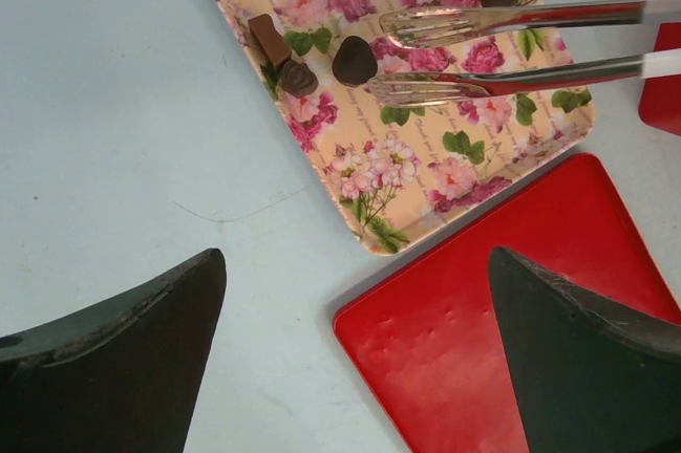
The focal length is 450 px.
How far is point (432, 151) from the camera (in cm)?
34.5
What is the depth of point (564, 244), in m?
0.363
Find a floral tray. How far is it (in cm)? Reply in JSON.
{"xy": [410, 165], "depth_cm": 34.2}
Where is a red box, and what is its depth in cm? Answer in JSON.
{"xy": [679, 109], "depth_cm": 33.4}
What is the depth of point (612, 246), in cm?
36.9
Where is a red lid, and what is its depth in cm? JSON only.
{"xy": [417, 329], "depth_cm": 34.7}
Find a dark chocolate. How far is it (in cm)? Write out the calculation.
Location: (355, 65)
Endpoints: (345, 84), (366, 42)
Span in the image = √((366 − 345)² + (84 − 42)²) = 47 px
Real span ≈ 3.2 cm
Distance from the camera = focal length × real span / span in the image = 450 × 3.2 / 47 = 30.6 cm
